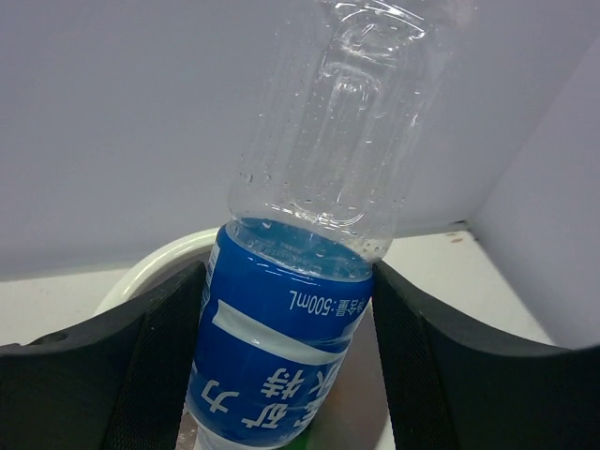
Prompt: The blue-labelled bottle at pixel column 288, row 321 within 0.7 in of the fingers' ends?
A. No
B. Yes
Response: A. No

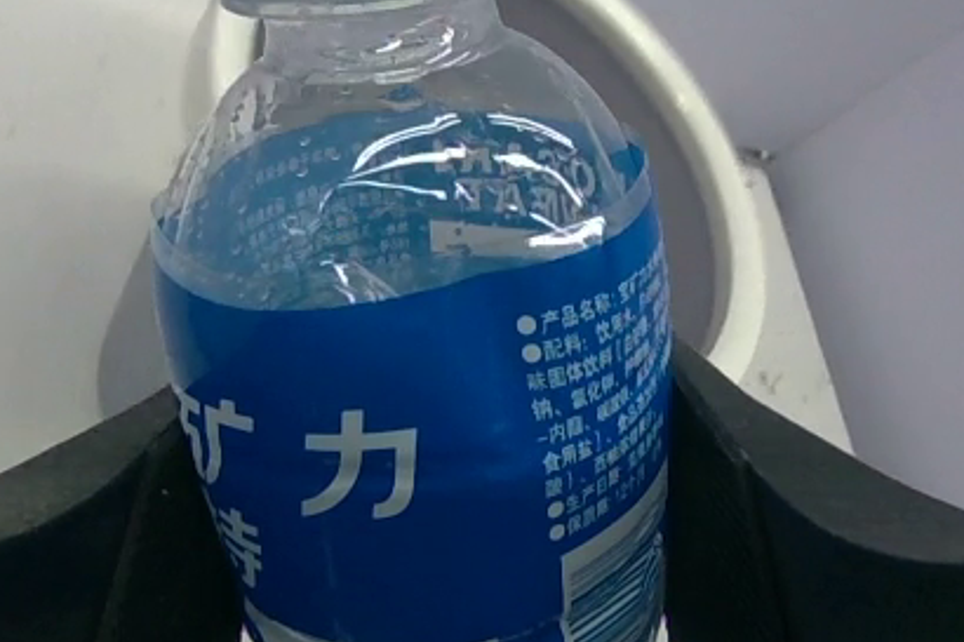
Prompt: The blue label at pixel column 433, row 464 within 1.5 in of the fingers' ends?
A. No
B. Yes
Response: A. No

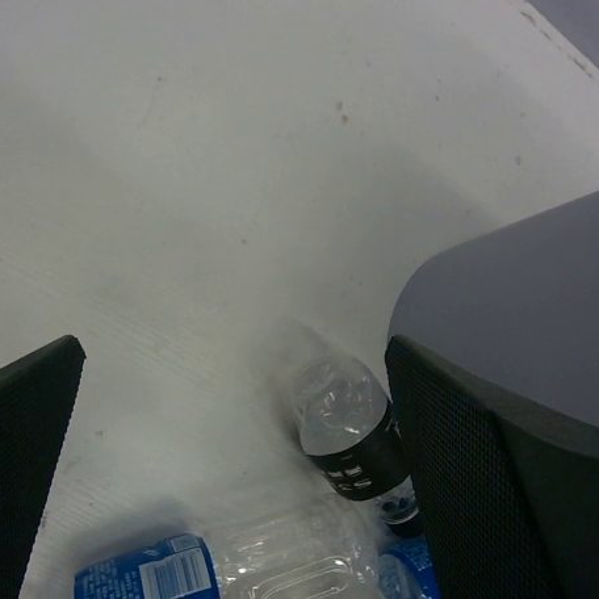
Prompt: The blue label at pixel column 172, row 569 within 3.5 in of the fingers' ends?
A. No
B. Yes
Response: A. No

